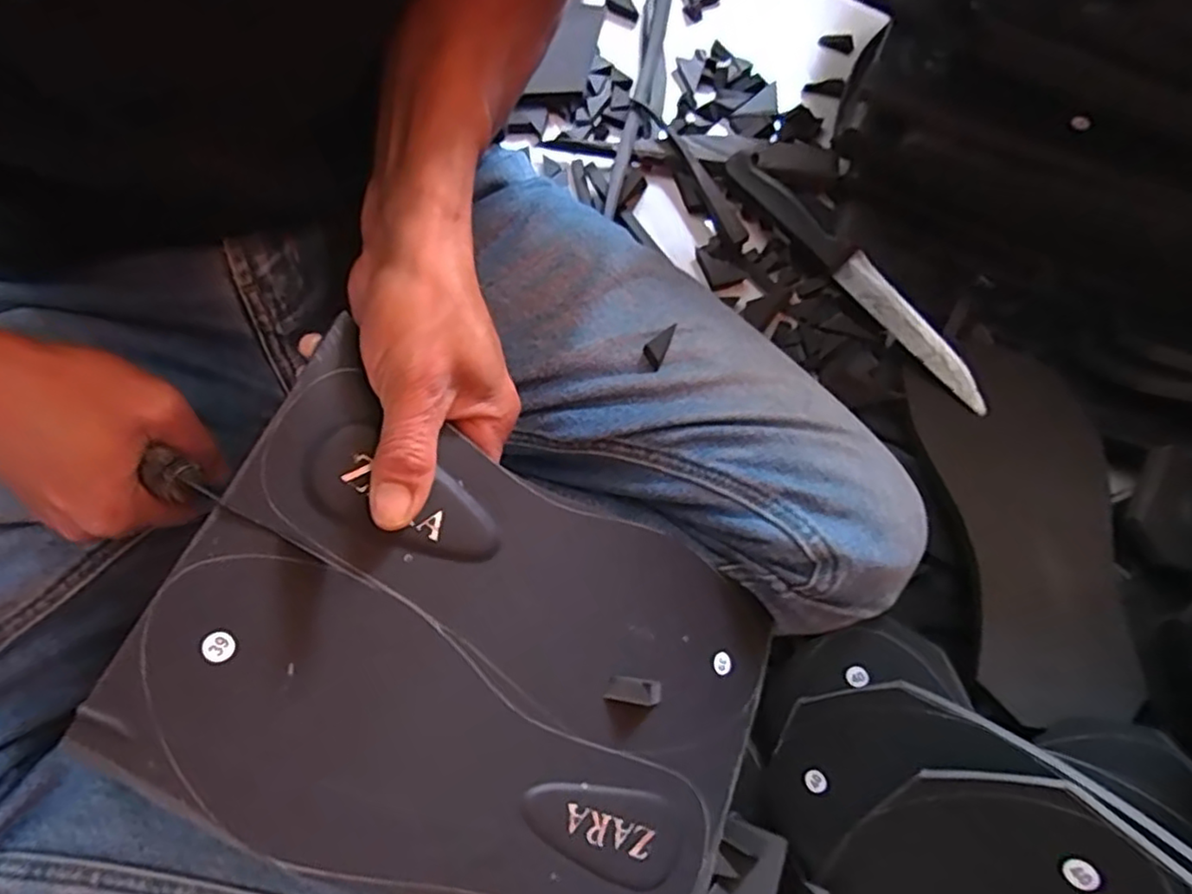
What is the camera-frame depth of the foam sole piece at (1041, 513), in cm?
39.3
